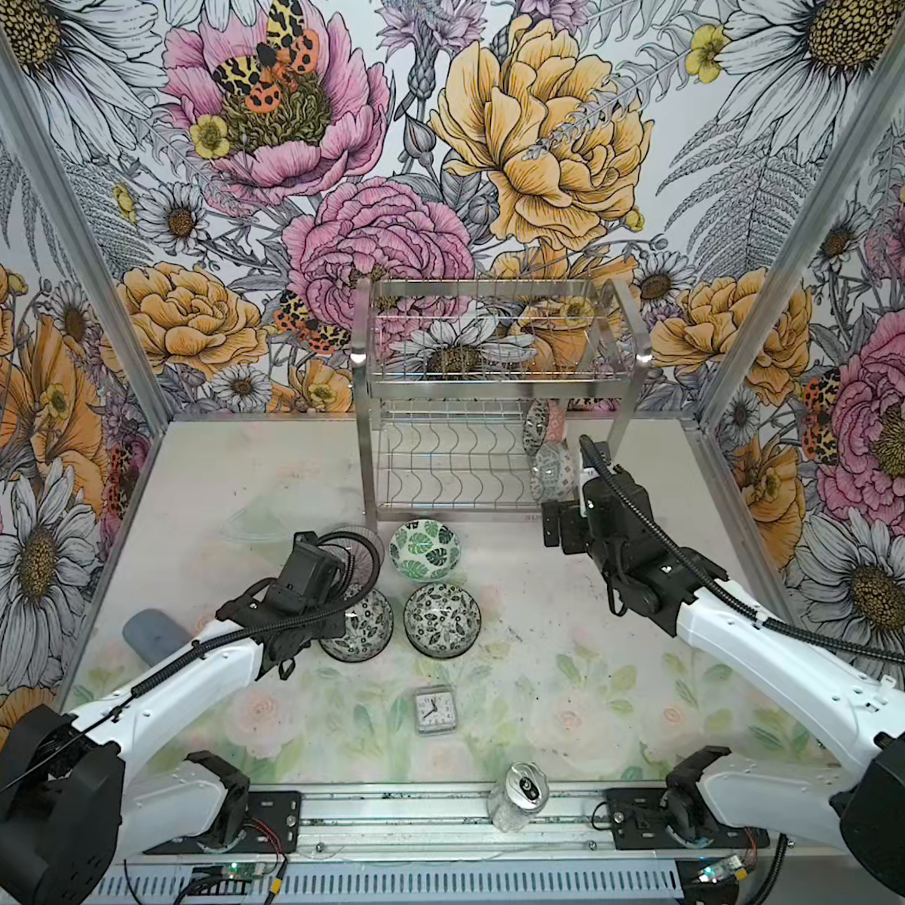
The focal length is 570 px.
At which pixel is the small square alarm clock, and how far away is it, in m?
(434, 705), 0.832 m
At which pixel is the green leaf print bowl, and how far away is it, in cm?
(420, 550), 100.6 cm
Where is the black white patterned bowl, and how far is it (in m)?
(441, 620), 0.905 m
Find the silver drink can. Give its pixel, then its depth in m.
(526, 786), 0.658 m
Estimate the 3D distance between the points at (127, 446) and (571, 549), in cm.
87.0
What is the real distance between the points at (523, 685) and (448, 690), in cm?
11.9
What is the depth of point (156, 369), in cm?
116.5
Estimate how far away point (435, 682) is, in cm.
87.5
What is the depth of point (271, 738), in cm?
82.0
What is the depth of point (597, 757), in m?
0.809
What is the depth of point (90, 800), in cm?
40.4
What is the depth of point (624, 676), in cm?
88.5
